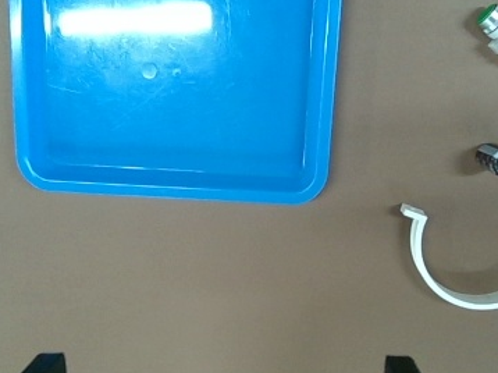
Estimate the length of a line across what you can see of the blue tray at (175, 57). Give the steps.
Real size ~ 32.9 cm
Opposite edges: (13, 57), (334, 75)
Apparent size = sqrt((334 - 13)**2 + (75 - 57)**2) = 322 px
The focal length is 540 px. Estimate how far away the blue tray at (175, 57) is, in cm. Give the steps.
Distance = focal length * real size / apparent size = 540 * 32.9 / 322 = 55.2 cm
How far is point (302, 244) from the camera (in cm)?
61.6
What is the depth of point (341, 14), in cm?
55.9
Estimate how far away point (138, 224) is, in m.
0.614
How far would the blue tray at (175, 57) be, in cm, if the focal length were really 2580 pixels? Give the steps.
Distance = focal length * real size / apparent size = 2580 * 32.9 / 322 = 263.6 cm
